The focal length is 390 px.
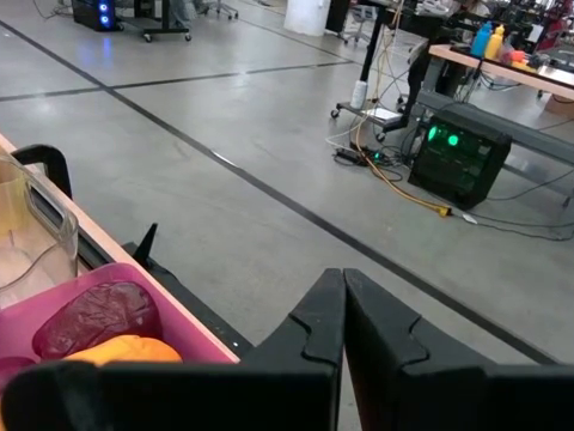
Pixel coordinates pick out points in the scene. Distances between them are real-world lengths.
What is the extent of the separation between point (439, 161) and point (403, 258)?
0.943m

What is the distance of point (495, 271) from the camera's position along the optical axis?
205.5 centimetres

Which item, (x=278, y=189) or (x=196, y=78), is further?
(x=196, y=78)

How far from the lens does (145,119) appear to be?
284.9 centimetres

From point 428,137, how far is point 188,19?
157.38 inches

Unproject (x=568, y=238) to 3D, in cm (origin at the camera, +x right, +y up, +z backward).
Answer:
(189.7, -15.7, -250.6)

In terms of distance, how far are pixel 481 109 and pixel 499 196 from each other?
2.284 feet

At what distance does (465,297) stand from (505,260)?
0.523 m

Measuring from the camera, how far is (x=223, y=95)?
138.54 inches

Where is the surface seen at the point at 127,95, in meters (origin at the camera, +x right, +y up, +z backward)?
(-1.263, 0.955, -3.136)

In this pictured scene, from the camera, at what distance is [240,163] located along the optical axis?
2.545 metres

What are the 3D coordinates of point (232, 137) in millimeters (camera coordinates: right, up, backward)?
(-391, 570, -2849)

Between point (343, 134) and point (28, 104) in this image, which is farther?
point (343, 134)

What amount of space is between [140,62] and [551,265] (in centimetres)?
386.1

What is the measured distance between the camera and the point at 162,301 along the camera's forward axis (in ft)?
1.104

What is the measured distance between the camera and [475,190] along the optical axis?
2497 mm

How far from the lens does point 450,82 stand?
2.725m

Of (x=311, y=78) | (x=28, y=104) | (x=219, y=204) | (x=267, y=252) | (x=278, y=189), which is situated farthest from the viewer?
(x=311, y=78)

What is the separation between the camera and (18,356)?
0.303 metres

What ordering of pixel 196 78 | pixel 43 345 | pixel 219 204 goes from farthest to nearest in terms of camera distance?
pixel 196 78
pixel 219 204
pixel 43 345

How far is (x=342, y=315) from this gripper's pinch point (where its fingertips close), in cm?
3.3

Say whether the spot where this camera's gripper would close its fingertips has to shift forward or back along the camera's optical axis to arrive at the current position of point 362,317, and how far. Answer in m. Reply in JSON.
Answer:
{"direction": "back", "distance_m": 0.031}

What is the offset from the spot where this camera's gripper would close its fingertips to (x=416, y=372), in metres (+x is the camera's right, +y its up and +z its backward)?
(0.003, -0.003, 0.055)

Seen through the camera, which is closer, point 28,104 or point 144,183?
point 144,183

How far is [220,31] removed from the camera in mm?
5549

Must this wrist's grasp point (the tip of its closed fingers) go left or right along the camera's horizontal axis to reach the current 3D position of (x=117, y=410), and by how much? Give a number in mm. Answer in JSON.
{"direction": "left", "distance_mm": 31}

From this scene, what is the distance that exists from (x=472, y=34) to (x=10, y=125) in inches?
121.33
